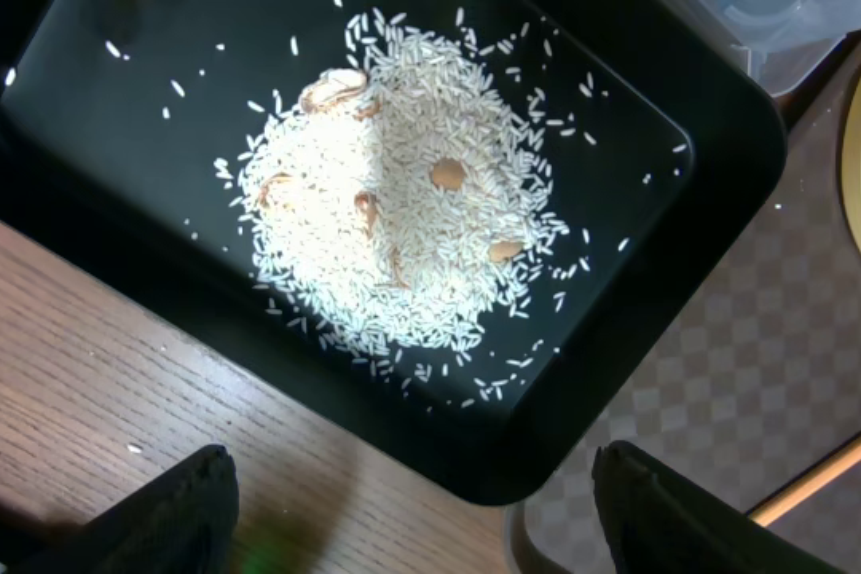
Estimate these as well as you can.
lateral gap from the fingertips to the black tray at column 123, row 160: left by 11.5cm
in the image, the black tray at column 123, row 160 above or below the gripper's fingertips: above
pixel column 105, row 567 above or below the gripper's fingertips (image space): below
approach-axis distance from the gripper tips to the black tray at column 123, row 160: 13.7cm
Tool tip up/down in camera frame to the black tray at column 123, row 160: up
